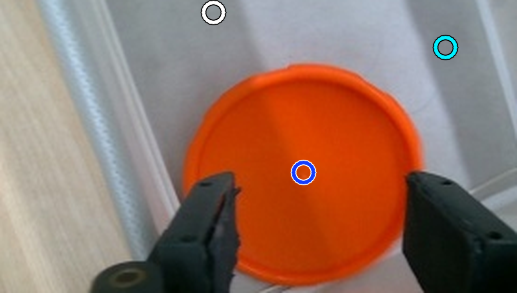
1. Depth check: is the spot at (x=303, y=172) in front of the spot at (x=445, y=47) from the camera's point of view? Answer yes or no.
yes
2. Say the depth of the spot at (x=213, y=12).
0.283 m
